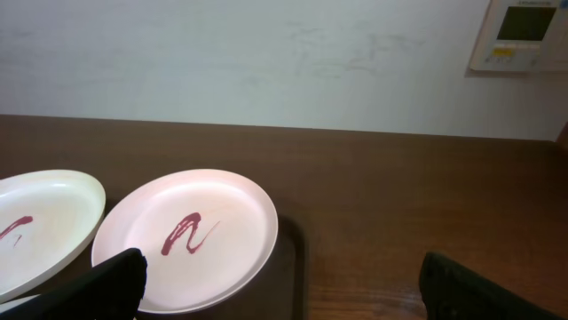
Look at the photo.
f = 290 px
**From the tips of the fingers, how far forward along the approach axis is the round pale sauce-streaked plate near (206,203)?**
23.2 cm.

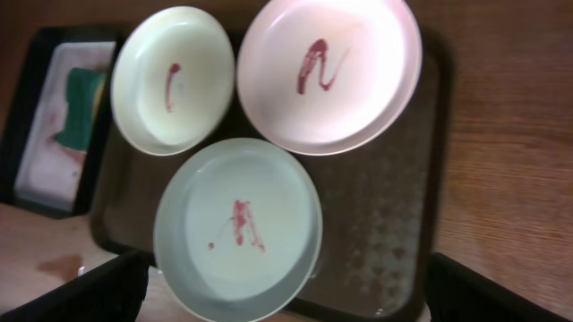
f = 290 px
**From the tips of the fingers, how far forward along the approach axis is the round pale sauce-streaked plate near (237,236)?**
17.6 cm.

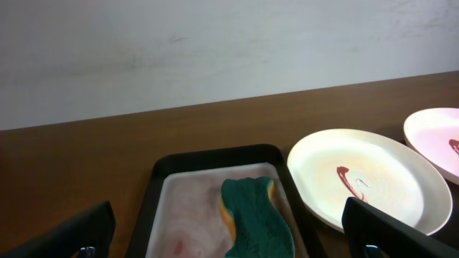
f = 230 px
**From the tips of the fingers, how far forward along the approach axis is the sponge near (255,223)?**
10.8 cm.

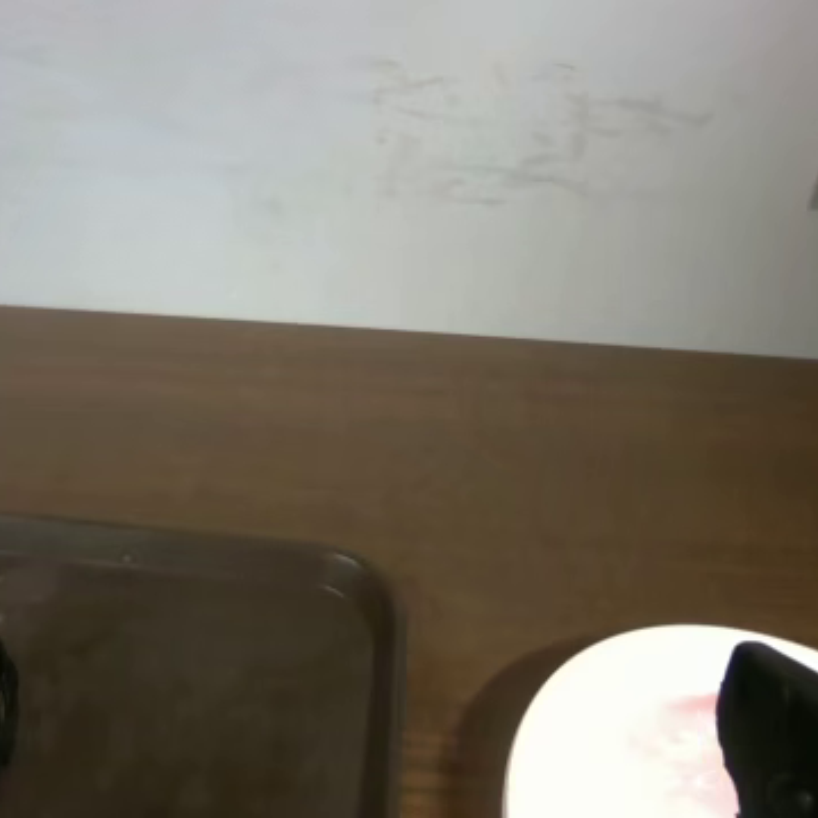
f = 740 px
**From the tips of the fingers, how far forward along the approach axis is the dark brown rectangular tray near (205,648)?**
17.2 cm.

